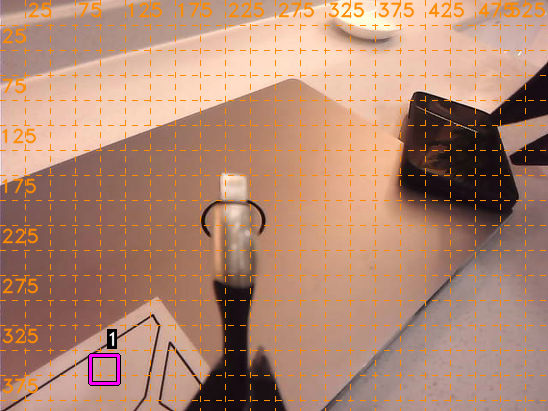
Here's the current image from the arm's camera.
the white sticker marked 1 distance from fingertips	114 millimetres
